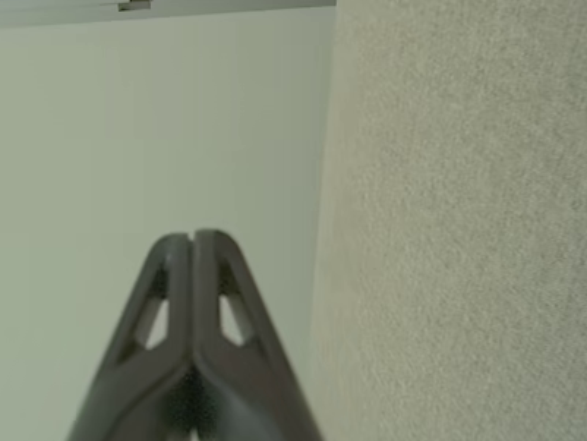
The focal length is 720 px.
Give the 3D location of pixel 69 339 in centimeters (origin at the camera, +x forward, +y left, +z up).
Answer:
(100.2, 31.7, -17.1)

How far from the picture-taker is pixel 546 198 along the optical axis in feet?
0.795

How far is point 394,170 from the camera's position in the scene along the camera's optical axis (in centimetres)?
35.6

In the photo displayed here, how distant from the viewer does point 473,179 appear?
11.13 inches

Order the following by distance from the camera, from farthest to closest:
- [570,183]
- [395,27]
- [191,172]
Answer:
[191,172], [395,27], [570,183]

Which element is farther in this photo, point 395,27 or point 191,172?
point 191,172

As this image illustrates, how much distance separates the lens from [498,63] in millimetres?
260

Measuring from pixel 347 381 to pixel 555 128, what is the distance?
25.2cm

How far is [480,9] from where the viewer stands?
0.269 metres

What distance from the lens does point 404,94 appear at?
1.107ft

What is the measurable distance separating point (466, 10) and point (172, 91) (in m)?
0.594

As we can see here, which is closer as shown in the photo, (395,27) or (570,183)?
(570,183)

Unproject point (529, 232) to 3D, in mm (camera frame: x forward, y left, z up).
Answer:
(253, -76, -4)

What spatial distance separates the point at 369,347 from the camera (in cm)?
40.5

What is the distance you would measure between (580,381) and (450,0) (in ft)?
0.479

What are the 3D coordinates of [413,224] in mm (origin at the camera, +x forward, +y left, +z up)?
(334, -52, -2)

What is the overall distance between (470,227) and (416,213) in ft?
0.148

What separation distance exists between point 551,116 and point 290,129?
0.672 m

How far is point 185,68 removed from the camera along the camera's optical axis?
82.2 centimetres

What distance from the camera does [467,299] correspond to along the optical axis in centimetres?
29.4

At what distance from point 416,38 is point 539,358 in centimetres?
14.3

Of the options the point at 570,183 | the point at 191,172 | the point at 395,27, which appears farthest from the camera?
the point at 191,172
